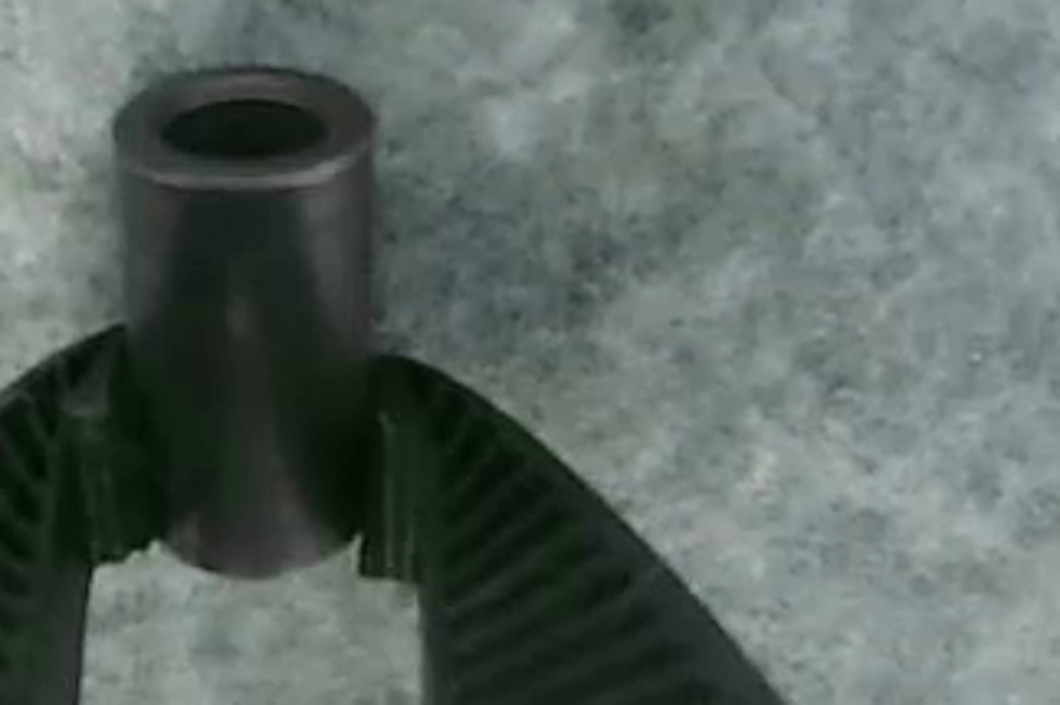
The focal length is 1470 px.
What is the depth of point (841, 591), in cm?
13.1
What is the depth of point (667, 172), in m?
0.120
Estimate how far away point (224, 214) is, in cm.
10.1
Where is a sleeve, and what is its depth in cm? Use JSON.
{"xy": [241, 263], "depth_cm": 10.3}
